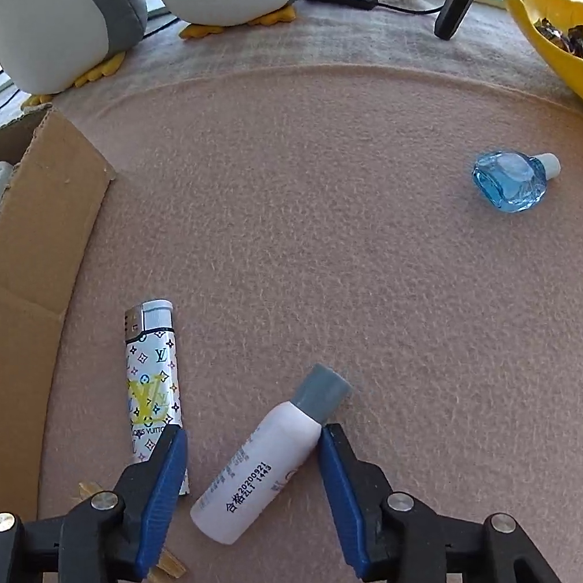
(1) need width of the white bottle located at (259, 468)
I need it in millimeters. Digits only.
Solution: 19
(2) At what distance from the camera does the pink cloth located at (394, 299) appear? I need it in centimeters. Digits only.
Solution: 13.0
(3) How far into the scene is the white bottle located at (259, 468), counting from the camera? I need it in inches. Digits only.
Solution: 4.3
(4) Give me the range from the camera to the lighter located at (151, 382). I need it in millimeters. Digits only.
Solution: 138
